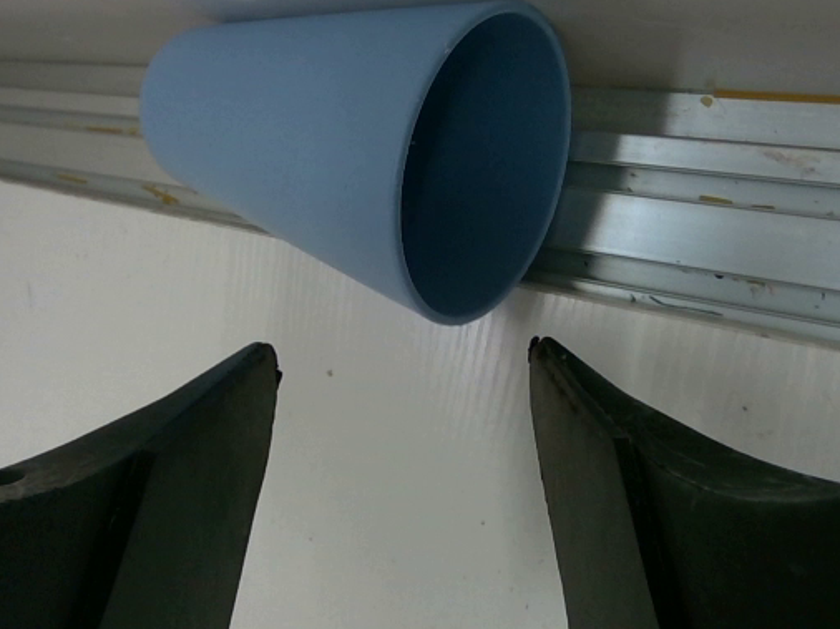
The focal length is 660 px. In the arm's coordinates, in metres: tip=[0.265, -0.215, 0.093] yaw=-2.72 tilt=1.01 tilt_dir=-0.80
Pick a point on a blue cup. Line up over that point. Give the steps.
Blue cup: pixel (394, 141)
Where the gripper would land: (515, 339)
Error right in the picture: about 0.007 m (measured in the arm's xy plane; from this camera angle, the point appears left of the landing spot)
Error up in the picture: about 0.045 m
Picture right, in the arm's axes = (cos(yaw), sin(yaw)) = (cos(-2.72), sin(-2.72)) = (-0.912, -0.409)
Picture up, in the arm's axes = (-sin(yaw), cos(yaw)) = (0.409, -0.912)
Move = error right * picture right + error up * picture up = 0.007 * (-0.912, -0.409) + 0.045 * (0.409, -0.912) = (0.012, -0.044) m
Target = tip + move = (0.265, -0.215) + (0.012, -0.044) = (0.277, -0.259) m
Length of the move = sqrt(0.012^2 + (-0.044)^2) = 0.046 m
Lined up before the move (within 0.02 m)? 0.046 >= 0.02, so no
